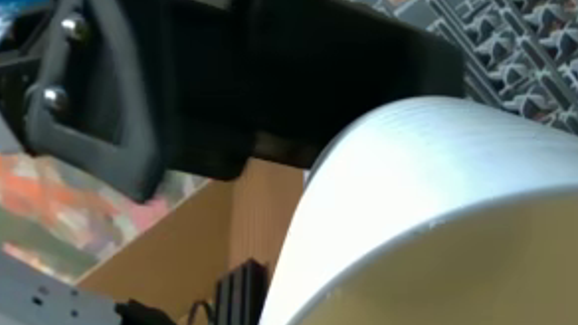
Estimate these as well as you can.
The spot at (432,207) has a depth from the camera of 2.9 in.
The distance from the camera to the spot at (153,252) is 42.2 in.
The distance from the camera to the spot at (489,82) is 24.7 in.
